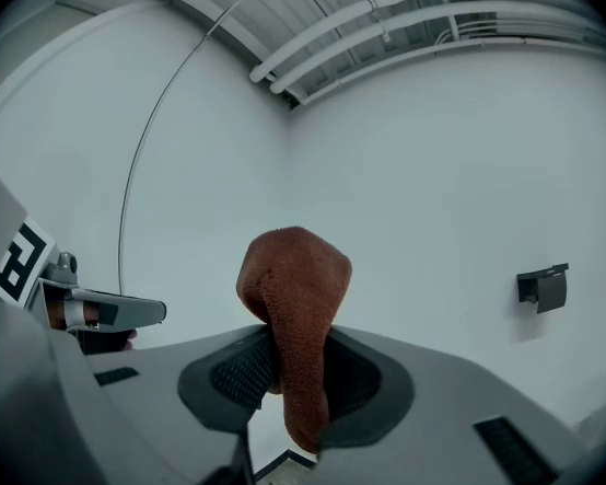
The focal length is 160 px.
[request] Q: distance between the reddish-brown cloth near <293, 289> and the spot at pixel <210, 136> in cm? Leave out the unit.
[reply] 85.7
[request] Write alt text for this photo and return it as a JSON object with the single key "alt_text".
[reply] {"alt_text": "Fisheye view from a gripper holding a reddish-brown cloth in a white-walled room with pipes along the ceiling."}
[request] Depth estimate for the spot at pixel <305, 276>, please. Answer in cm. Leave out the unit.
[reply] 9.4
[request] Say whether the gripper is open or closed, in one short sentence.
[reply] The gripper is closed on the item between its fingers.
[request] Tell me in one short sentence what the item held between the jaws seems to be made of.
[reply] It seems to be made of a soft, fuzzy fabric such as terry or microfiber.
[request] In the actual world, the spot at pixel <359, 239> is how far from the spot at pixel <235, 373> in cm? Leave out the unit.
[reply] 74.4
